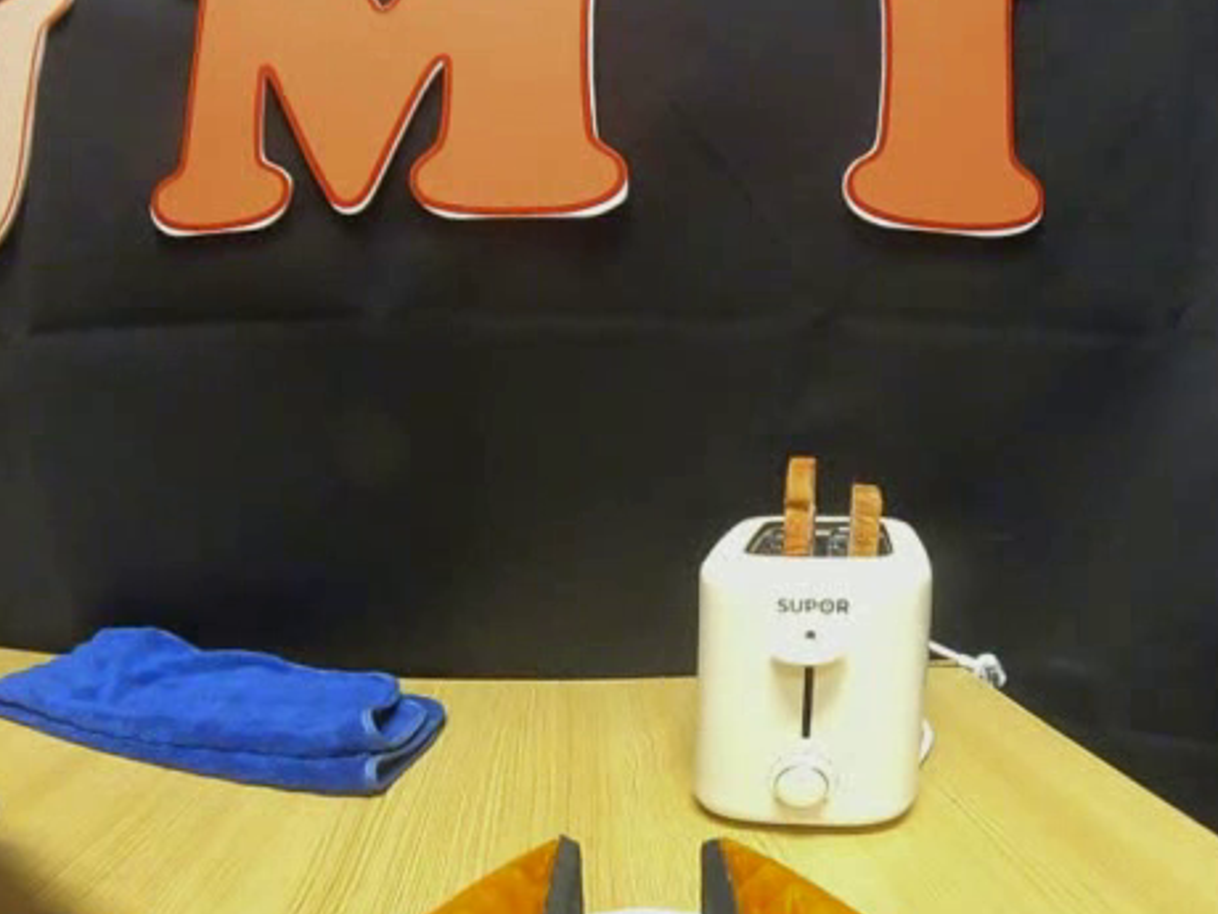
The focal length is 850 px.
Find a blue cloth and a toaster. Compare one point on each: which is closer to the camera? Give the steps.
Blue cloth: at (205, 711), depth ≈ 56.0 cm
Toaster: at (816, 618), depth ≈ 42.7 cm
Compare the depths: 42.7 < 56.0
Closer to the camera: toaster
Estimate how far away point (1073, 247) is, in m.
0.597
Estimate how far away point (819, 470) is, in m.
0.677
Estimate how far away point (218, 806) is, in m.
0.470
